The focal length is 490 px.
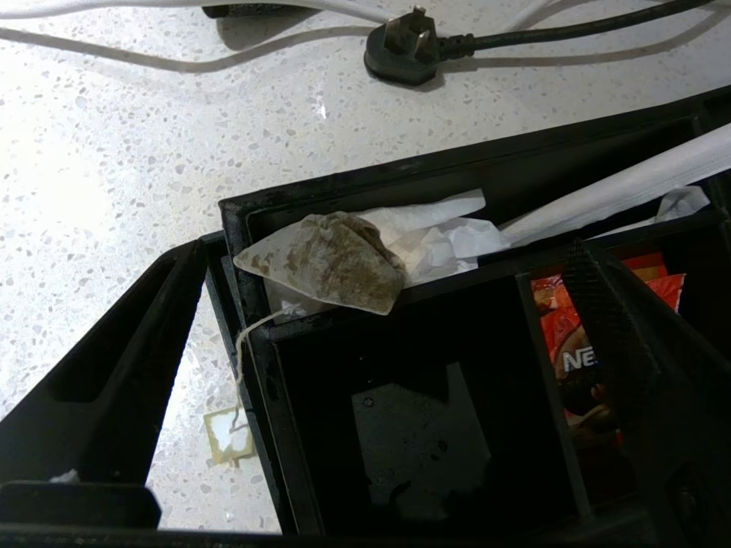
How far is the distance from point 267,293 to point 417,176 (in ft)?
0.177

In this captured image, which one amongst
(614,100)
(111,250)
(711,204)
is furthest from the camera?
(614,100)

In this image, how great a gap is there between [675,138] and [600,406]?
3.82 inches

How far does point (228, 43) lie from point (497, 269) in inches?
7.22

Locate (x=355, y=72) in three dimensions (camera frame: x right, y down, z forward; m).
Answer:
(-0.006, -0.103, 0.250)

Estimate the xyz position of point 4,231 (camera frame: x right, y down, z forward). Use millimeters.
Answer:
(-154, -18, 202)

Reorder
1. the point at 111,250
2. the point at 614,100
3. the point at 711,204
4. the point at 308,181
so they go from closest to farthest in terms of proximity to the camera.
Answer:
the point at 308,181 → the point at 711,204 → the point at 111,250 → the point at 614,100

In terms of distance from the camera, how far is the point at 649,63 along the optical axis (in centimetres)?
28.7

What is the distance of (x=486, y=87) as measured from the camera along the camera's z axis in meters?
0.267

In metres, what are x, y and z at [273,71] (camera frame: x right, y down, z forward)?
(-0.046, -0.099, 0.239)

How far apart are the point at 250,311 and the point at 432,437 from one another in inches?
4.10

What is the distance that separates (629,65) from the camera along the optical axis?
28.5cm

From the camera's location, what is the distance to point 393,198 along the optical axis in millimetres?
145

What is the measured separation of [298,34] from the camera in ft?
0.812

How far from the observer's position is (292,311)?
0.128 metres

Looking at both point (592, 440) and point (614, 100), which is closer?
point (592, 440)

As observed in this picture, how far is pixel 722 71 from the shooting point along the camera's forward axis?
0.293 metres

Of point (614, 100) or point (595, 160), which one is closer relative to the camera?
point (595, 160)

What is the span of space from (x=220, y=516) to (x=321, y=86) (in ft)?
0.645

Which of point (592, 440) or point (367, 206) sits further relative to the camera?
point (592, 440)

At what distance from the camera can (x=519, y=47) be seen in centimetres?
27.7

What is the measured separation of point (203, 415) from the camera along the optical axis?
189 millimetres

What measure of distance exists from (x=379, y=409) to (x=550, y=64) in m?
0.214
